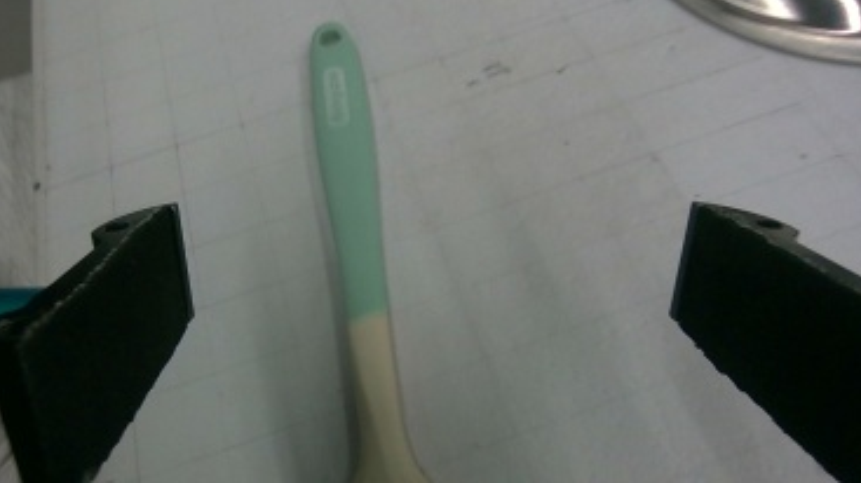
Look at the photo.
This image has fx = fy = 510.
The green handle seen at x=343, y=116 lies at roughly 17.2 centimeters from the camera.
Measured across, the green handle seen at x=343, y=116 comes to 1.7 centimeters.
